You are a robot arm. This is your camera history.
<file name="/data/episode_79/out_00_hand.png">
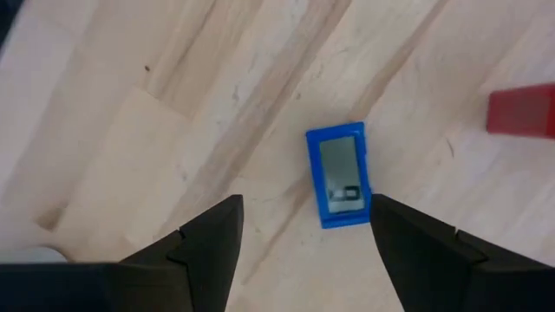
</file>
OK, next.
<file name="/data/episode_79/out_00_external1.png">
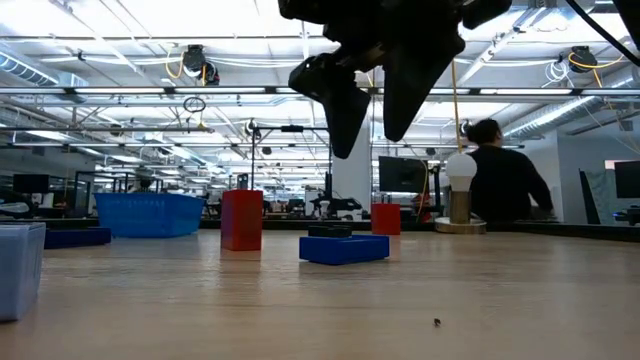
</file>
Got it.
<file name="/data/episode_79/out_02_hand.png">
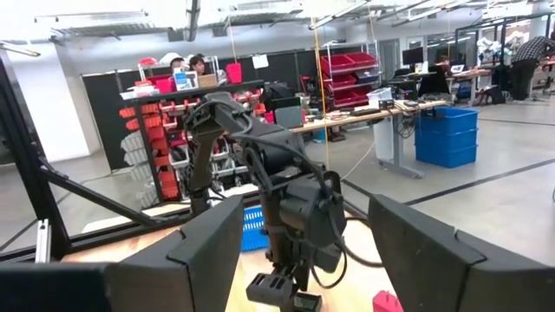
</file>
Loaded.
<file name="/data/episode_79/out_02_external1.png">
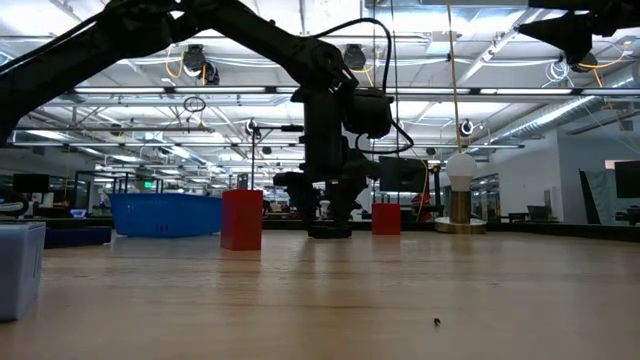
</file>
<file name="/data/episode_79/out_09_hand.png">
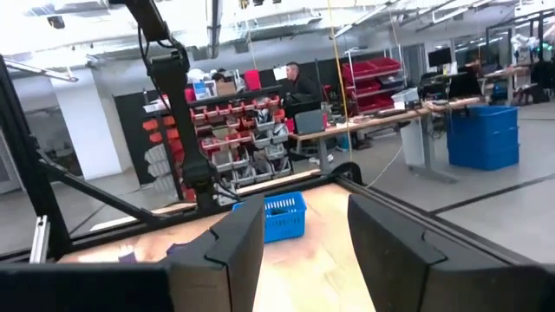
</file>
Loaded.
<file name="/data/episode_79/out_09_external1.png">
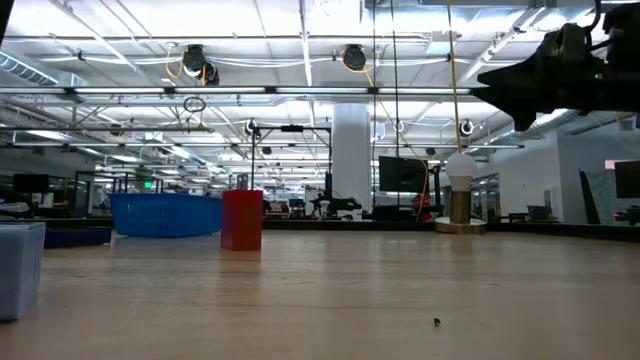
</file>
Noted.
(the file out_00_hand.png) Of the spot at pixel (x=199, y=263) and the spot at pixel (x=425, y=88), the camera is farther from the spot at pixel (x=425, y=88).
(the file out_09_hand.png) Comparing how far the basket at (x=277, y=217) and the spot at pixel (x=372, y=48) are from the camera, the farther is the spot at pixel (x=372, y=48).
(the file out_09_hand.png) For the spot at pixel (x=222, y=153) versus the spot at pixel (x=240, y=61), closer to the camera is the spot at pixel (x=222, y=153).
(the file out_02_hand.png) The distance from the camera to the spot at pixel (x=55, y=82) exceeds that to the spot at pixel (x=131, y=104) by 2060 millimeters.
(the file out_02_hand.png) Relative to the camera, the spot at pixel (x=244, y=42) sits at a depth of 4983 millimeters.
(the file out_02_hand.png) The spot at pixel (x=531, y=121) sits 4401 millimeters from the camera.
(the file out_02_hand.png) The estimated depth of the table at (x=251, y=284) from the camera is 370 millimeters.
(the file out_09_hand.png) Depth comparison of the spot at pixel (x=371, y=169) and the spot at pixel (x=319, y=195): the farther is the spot at pixel (x=371, y=169).
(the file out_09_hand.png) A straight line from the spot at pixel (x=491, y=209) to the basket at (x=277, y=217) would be 2315 millimeters long.
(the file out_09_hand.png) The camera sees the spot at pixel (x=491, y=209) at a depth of 2137 millimeters.
